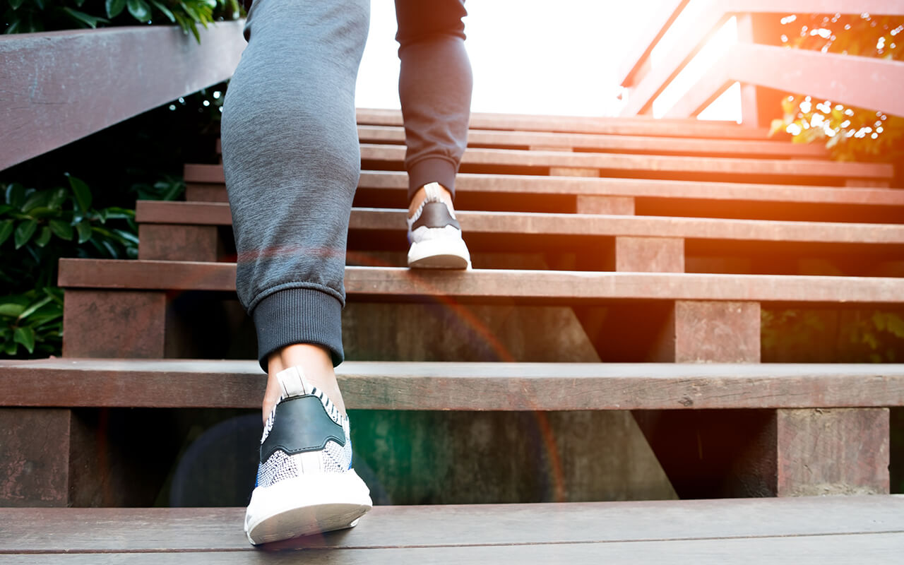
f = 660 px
Find the distance between the white sneaker near 305,468 and the surface at 474,394.

around 225 millimeters

From this vantage point, how far off is the surface at 420,177?

around 956 millimeters

How much extra distance from the camera does the wooden plank near 615,144 have compared with the ribbed ankle cuff near 299,322?

around 1156 millimeters

I'm wondering how far the wooden stair tread near 647,165 is from the wooden plank near 615,144.

around 225 millimeters

Judging by depth only, is the wooden stair tread near 647,165 nearer to the viewer than the white sneaker near 305,468? Return a boolean.

false

